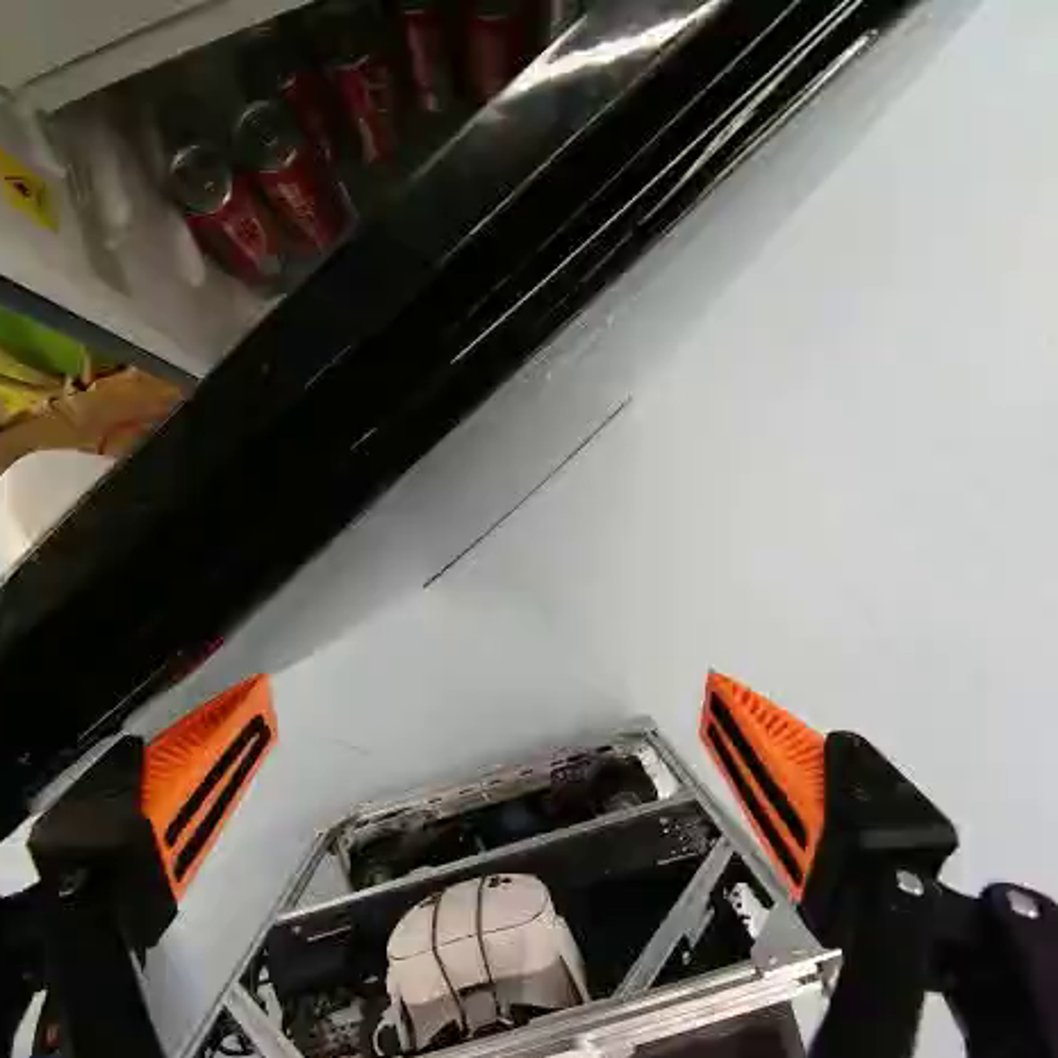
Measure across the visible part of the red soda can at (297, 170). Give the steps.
Physical size ≈ 5.1 cm
Edge pixels: (262, 192), (318, 158)
Size in pixels = √((318 - 262)² + (192 - 158)²) = 66 px
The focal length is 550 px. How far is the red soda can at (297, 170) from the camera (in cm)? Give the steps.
Depth = focal length × physical size / size in pixels = 550 × 5.1 / 66 = 42.5 cm
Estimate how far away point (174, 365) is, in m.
0.376
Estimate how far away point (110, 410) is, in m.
0.603
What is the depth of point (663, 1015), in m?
0.368
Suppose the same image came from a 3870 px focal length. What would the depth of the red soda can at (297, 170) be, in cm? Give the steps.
Depth = focal length × physical size / size in pixels = 3870 × 5.1 / 66 = 299.0 cm
